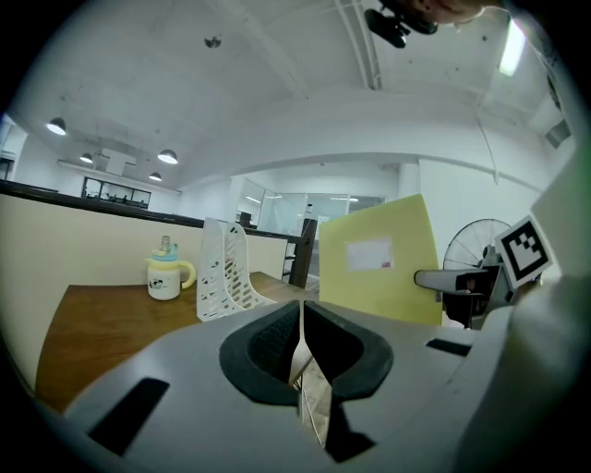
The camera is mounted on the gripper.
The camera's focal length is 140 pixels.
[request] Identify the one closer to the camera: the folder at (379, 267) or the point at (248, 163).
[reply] The folder at (379, 267) is nearer the lens.
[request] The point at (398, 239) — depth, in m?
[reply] About 0.200 m.
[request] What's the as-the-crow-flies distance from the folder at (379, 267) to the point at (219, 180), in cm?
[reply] About 402.9 cm.
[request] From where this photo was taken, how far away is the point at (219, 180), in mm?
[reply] I'd say 3235 mm.
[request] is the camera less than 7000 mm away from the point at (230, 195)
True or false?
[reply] true
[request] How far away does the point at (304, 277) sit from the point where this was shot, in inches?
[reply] About 69.2 in.
